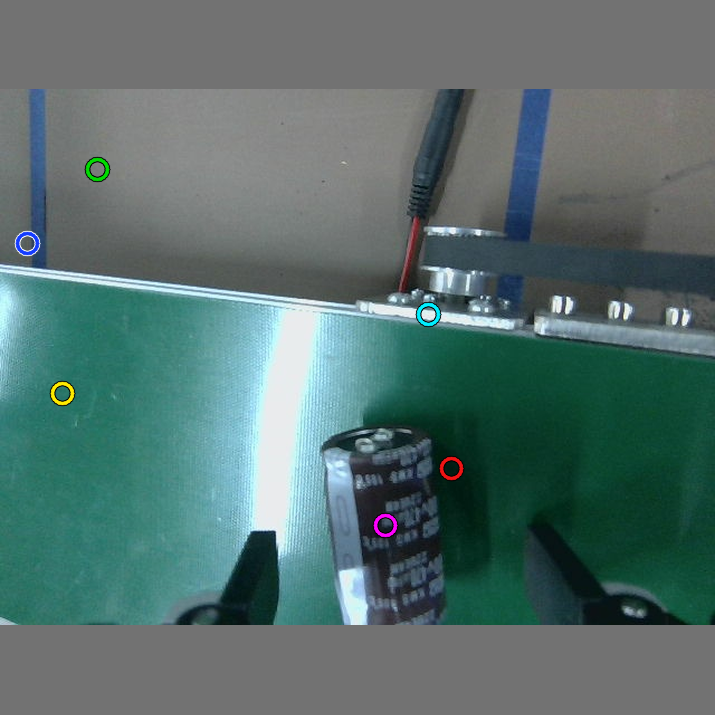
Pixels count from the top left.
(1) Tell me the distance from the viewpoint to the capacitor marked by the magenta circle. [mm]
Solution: around 130 mm
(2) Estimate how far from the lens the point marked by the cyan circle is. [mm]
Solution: around 151 mm
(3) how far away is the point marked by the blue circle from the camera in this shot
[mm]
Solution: around 278 mm
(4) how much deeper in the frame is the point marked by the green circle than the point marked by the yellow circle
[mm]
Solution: around 58 mm
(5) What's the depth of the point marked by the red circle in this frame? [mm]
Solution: around 153 mm
